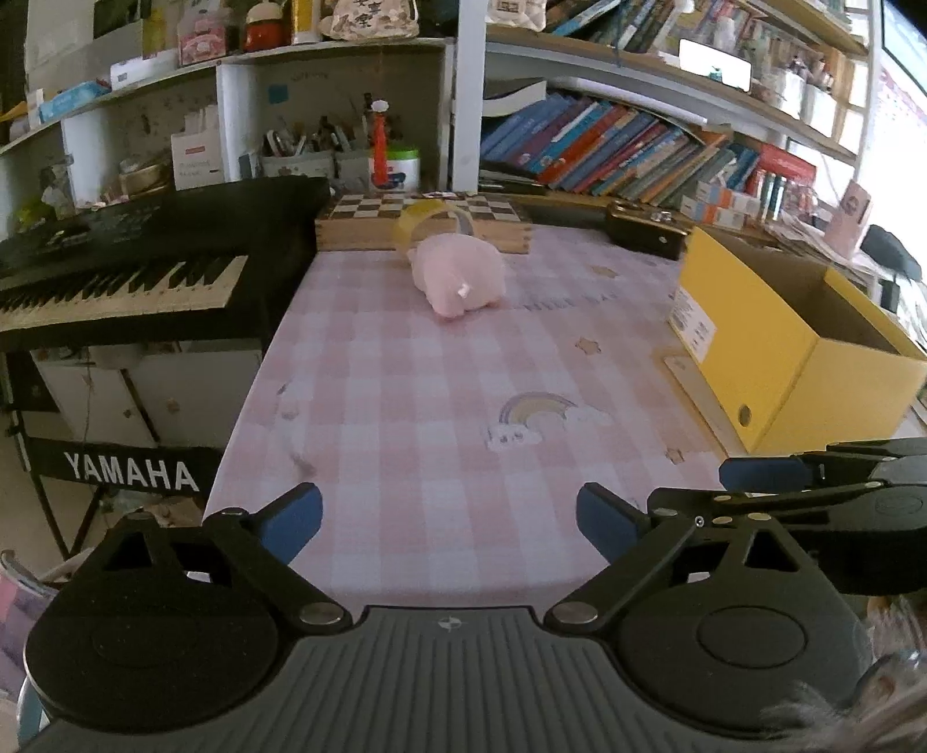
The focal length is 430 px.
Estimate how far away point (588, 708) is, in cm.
4.0
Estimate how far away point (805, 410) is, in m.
0.252
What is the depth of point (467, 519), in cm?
24.6
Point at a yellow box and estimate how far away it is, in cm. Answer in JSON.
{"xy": [803, 362], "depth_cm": 22.7}
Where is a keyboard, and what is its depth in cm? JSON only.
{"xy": [210, 262], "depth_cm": 47.6}
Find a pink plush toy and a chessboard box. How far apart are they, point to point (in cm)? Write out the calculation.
Pink plush toy: pixel (458, 270), depth ≈ 38.0 cm
Chessboard box: pixel (355, 223), depth ≈ 52.1 cm
Difference in the image plane ≈ 16.6 cm
Depth difference = 52.1 − 38.0 = 14.1 cm
Straight-line distance = √(difference in the image plane² + depth difference²) = √(16.6² + 14.1²) = 21.8 cm
